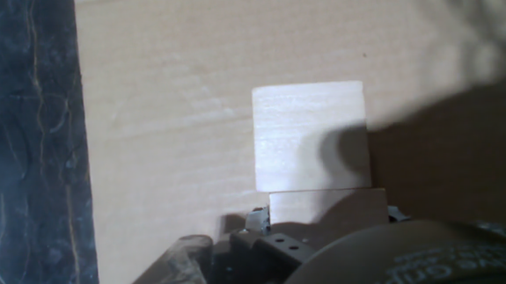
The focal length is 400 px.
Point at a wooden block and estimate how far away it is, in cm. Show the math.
Location: (309, 115)
Endpoints: (254, 139), (365, 134)
Apparent size = √((365 − 254)² + (139 − 134)²) = 111 px
Physical size ≈ 4.7 cm
Depth = focal length × physical size ÷ apparent size = 400 × 4.7 ÷ 111 = 16.9 cm
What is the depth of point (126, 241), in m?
0.226
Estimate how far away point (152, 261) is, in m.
0.223
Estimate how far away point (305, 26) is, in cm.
23.5
